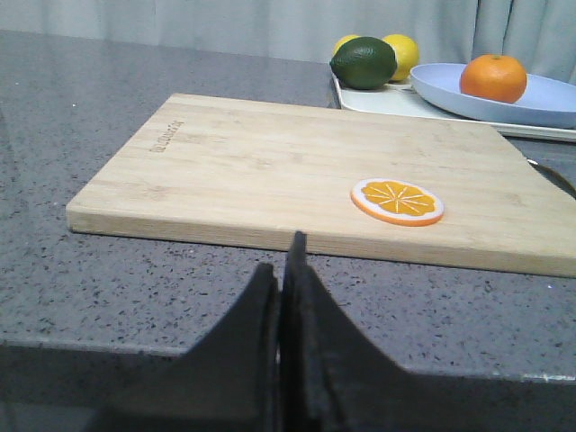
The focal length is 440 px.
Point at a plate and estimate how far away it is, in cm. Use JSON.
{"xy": [551, 94], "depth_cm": 59.7}
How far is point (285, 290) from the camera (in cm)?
12.1
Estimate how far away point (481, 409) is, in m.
0.195
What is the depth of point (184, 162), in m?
0.311
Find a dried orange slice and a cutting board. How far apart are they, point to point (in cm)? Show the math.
Dried orange slice: at (394, 202), depth ≈ 28.0 cm
Cutting board: at (219, 170), depth ≈ 30.5 cm
Offset in the image plane ≈ 11.7 cm
Depth offset = 30.5 - 28.0 = 2.5 cm
Straight-line distance = sqrt(offset in the image plane^2 + depth offset^2) = sqrt(11.7^2 + 2.5^2) = 12.0 cm
